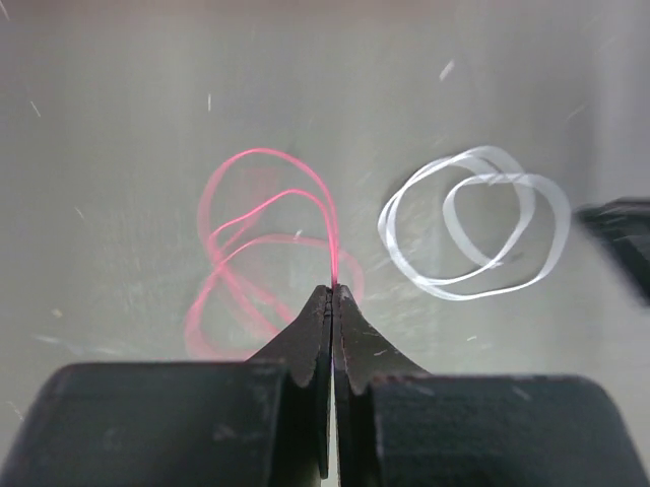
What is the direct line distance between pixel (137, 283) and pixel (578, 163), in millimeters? 350
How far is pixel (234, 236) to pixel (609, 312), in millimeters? 333
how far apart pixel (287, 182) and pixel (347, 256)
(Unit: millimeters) 70
